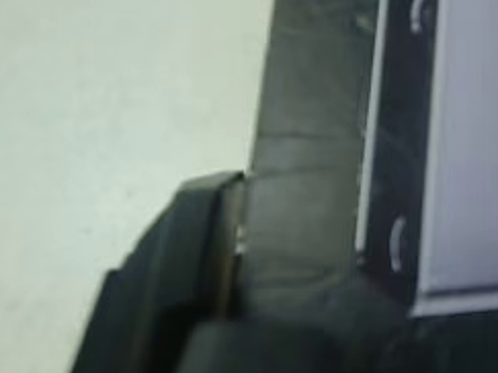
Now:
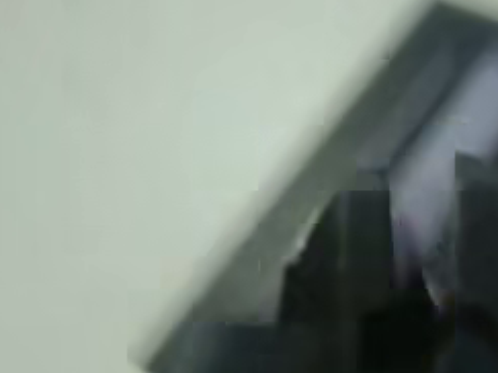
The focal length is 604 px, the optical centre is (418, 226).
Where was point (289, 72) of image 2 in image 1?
[176, 29]
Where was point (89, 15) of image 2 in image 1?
out of view
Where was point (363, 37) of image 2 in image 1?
out of view
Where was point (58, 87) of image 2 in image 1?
out of view
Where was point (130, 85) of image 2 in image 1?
out of view
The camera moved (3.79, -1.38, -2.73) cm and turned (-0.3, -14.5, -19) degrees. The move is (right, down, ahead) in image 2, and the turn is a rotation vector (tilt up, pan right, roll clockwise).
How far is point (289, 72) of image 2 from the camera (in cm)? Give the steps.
Match in image 1: (176, 29)
Lens distortion: small
Corrected for the turn = (176, 29) rotated by (0.3, 14.5, 19) degrees = (409, -5)
Parallax in x = 409 − 289 = 120 px
Pixels from centre = 409 − 418 = -9 px
Depth = (focal length × move right − pixels from centre × move ahead) ÷ parallax = (604 × 3.79 − (-9) × (-2.73)) ÷ 120 = (2289.16 − 24.57) ÷ 120 = 2264.59 ÷ 120 = 18.9 cm
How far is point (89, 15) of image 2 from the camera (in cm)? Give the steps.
Match in image 1: out of view, so can't triangulate
Depth ≈ 21.1 cm
